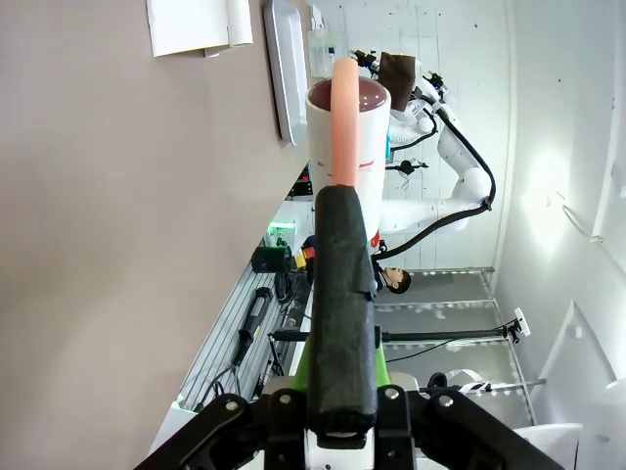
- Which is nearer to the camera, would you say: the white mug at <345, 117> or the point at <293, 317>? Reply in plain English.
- Comparing the white mug at <345, 117> and the point at <293, 317>, the smaller distance from the camera belongs to the white mug at <345, 117>.
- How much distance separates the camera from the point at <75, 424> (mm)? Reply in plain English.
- Relative to the camera, the point at <75, 424> sits at a depth of 200 mm.
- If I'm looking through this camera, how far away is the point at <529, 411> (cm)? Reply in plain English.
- The estimated depth of the point at <529, 411> from the camera is 243.0 cm.
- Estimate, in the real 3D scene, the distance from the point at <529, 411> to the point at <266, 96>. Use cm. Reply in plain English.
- Between the point at <529, 411> and the point at <266, 96>, the distance is 318.3 cm.
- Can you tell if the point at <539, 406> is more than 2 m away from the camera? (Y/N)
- Y
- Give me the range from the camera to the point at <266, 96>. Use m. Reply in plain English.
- The depth of the point at <266, 96> is 0.686 m.
